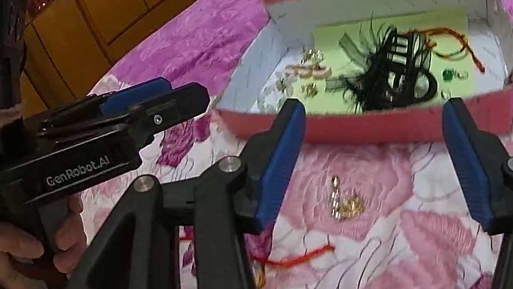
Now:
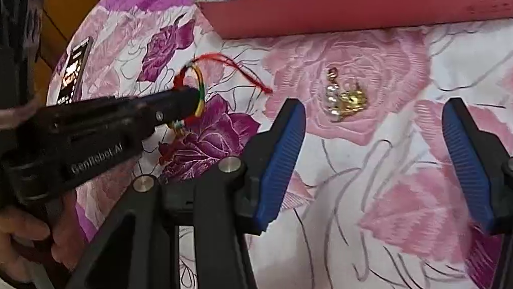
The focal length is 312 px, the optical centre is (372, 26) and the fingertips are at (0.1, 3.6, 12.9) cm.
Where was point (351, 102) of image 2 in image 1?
[350, 207]
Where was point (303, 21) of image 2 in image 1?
[310, 135]
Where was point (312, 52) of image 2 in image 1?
[318, 162]
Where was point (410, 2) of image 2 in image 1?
[399, 129]
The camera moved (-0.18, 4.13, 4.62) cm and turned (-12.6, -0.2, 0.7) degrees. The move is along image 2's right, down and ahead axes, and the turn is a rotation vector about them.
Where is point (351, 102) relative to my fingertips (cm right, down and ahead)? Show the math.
In image 1: (350, 207)
Lens distortion: too large to triangulate
Depth by eye ~ 17.7 cm
Right of the camera = (x - centre x) * depth / focal length = (351 - 372) * 17.7 / 312 = -1.2 cm
Down from the camera = (y - centre y) * depth / focal length = (102 - 26) * 17.7 / 312 = 4.3 cm
Offset = (right, down, depth) - fingertips = (-1.2, 4.3, 17.7) - (0.1, 3.6, 12.9) = (-1.3, 0.7, 4.8) cm
Would the fingertips close on that exact spot? no
